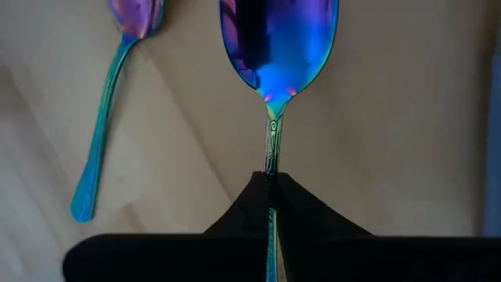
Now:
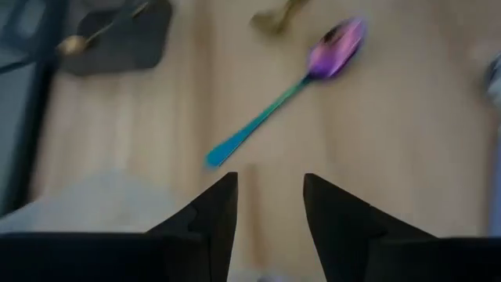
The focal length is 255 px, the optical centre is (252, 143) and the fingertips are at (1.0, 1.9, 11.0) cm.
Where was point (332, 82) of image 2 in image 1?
[160, 33]
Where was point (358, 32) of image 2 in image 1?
out of view
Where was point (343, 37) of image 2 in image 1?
out of view
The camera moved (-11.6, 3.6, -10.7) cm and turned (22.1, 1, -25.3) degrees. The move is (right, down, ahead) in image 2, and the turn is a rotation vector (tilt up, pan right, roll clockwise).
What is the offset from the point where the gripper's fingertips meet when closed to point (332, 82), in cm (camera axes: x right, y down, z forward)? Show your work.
Same point in image 1: (160, 33)
Lens distortion: small
With the camera's turn undone = (160, 33) rotated by (-22.1, -1, 25.3) degrees = (195, 108)
Shift in x = 195 − 332 = -137 px
Pixels from centre = 195 − 252 = -57 px
Depth = (focal length × move right − pixels from centre × move ahead) / shift = (255 × (-11.6) − (-57) × (-10.7)) / (-137) = (-2958 − 609.9) / (-137) = -3567.9 / (-137) = 26.0 cm
Right of the camera = (x − centre x) × depth / focal length = (332 − 252) × 26.0 / 255 = 8.2 cm
Down from the camera = (y − centre y) × depth / focal length = (82 − 143) × 26.0 / 255 = -6.2 cm
Offset = (right, down, depth) − fingertips = (8.2, -6.2, 26.0) − (1.0, 1.9, 11.0) = (7.2, -8.1, 15.0) cm
Between the fingers? no
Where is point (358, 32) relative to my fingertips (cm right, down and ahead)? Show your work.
Same point in image 1: out of view, so can't triangulate
Depth ≈ 24.1 cm
Right of the camera ≈ 10.2 cm
Down from the camera ≈ -10.6 cm
Offset = (right, down, depth) − fingertips = (10.2, -10.6, 24.1) − (1.0, 1.9, 11.0) = (9.2, -12.5, 13.1) cm
Between the fingers? no
